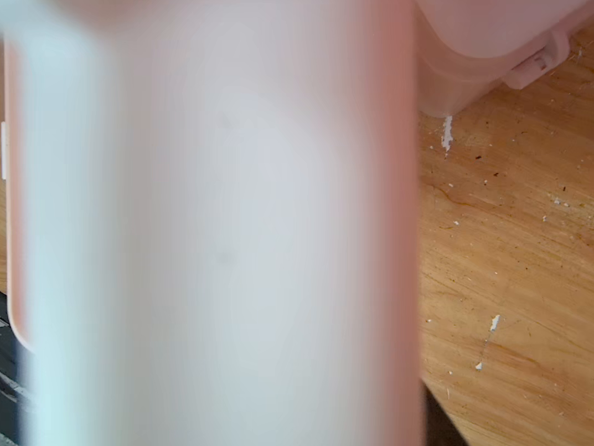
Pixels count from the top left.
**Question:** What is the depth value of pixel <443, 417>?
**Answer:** 0.083 meters.

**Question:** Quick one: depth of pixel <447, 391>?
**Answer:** 0.293 meters.

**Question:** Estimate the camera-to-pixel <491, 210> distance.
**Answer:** 0.274 meters.

